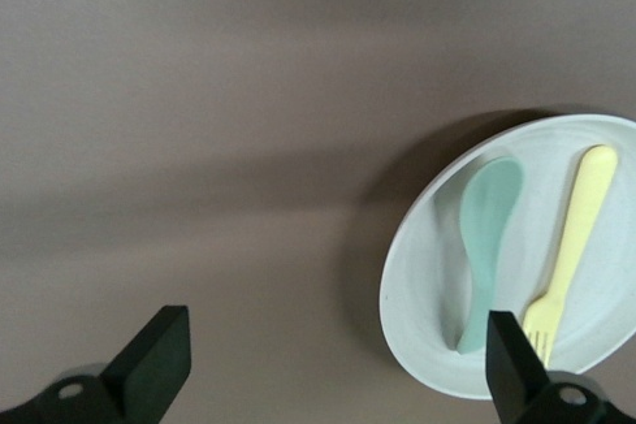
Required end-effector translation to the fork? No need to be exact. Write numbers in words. Right by fourteen centimetres, up by four centimetres, forward by thirteen centimetres.
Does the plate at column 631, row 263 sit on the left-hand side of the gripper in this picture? No.
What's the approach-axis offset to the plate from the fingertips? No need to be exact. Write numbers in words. Sixteen centimetres.
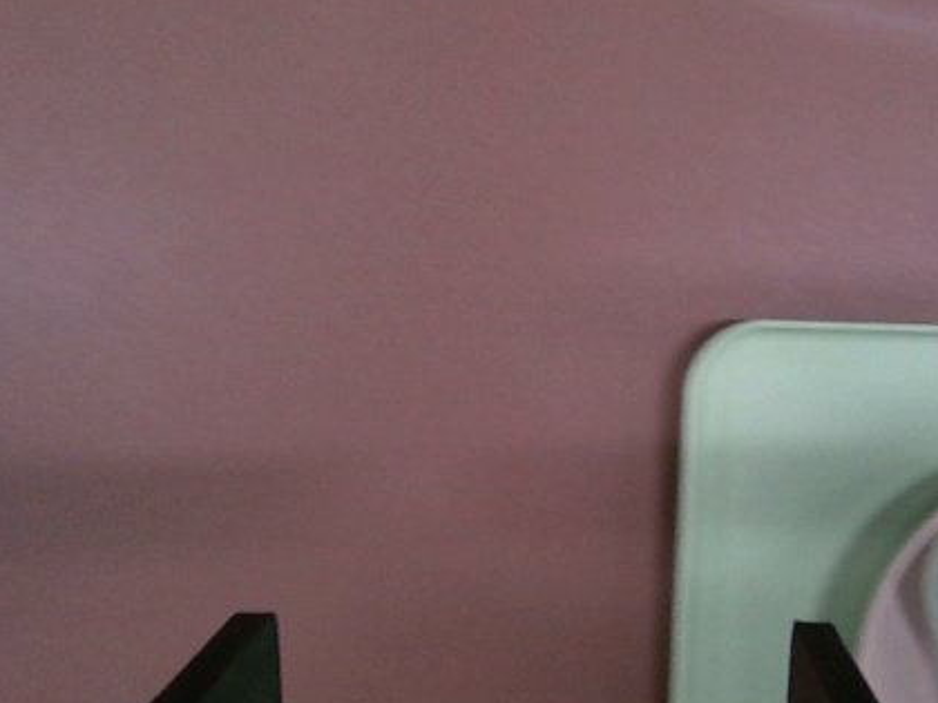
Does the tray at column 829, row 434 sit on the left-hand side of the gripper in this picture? No.
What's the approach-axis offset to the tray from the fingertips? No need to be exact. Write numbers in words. Twenty-three centimetres.
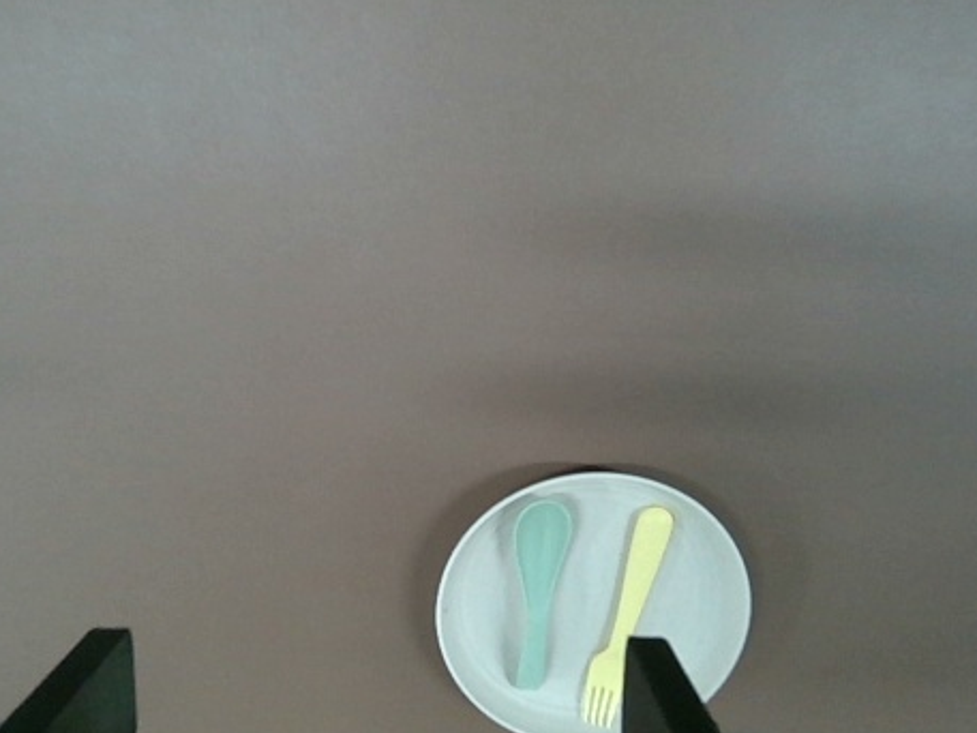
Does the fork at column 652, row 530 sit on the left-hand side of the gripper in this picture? No.
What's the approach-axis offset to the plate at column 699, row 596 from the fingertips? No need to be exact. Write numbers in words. Thirty-seven centimetres.
